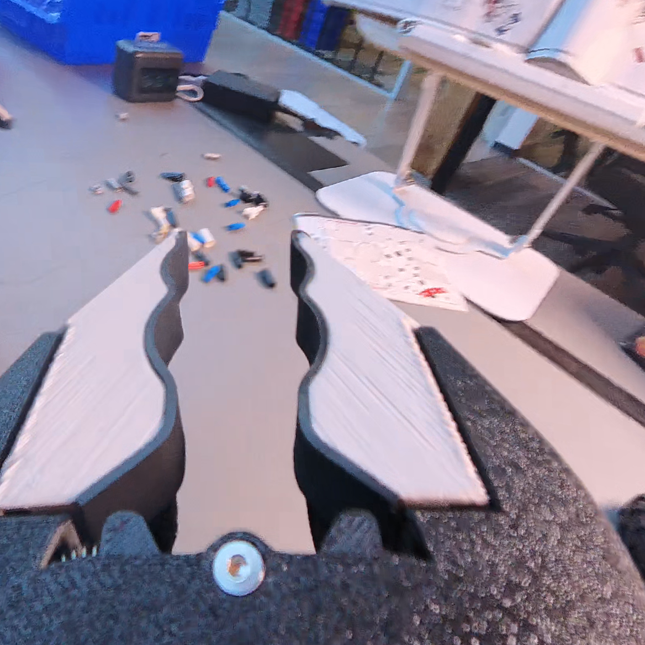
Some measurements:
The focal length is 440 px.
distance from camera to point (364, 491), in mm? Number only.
70
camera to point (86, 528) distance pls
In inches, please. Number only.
2.4
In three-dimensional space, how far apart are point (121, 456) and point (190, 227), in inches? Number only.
12.0
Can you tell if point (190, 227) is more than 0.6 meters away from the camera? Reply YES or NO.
NO
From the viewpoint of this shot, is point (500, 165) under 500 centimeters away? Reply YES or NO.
YES
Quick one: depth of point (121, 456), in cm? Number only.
6.6
